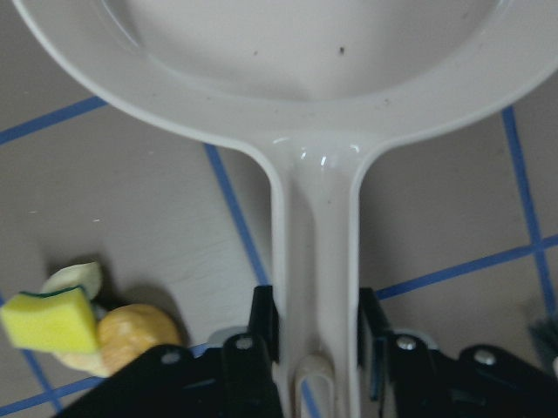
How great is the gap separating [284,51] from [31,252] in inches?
11.58

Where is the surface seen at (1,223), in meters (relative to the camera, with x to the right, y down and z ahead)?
(-0.240, 0.013, 0.342)

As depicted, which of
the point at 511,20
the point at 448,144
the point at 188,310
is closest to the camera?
the point at 511,20

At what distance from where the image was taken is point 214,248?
0.34m

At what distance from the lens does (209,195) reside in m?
0.34

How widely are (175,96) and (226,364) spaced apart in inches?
4.13

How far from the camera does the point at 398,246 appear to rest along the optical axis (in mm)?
343

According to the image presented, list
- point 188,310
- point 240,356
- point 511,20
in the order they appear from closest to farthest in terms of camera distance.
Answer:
point 240,356 < point 511,20 < point 188,310

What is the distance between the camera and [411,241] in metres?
0.34

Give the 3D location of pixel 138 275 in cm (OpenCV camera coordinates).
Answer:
(-12.5, 5.8, 34.9)

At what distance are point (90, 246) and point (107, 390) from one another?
28.5cm

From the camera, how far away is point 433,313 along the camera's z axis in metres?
0.35

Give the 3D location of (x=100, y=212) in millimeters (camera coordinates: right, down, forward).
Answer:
(-154, 3, 340)

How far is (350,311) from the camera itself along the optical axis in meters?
0.14

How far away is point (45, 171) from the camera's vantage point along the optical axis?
335 mm

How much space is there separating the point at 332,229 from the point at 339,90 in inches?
2.78

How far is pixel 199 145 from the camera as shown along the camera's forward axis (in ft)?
1.09

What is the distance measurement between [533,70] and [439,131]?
37 mm

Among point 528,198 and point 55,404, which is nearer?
point 528,198

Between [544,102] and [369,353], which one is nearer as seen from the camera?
[369,353]

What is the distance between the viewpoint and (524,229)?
1.117 feet

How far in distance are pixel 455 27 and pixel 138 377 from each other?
0.17 metres

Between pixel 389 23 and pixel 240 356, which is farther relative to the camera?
pixel 389 23
